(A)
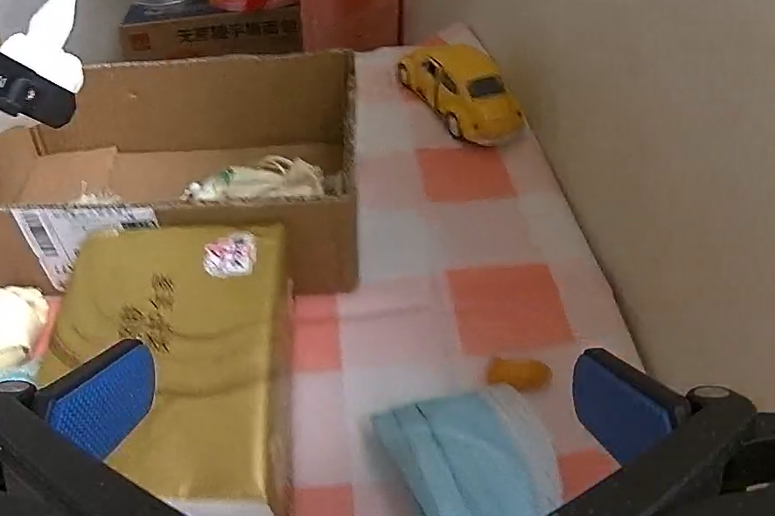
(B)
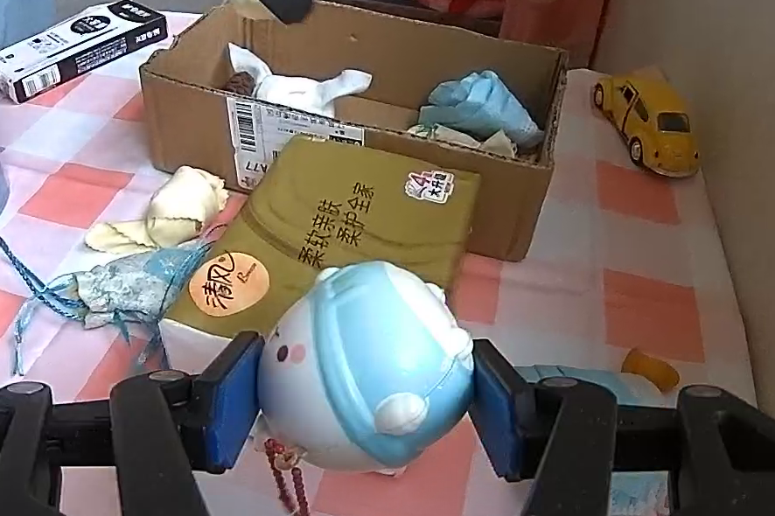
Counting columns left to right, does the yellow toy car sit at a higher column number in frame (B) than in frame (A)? Yes
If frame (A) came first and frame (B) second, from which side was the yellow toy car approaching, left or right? Left
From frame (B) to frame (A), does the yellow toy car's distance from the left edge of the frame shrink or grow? Shrink
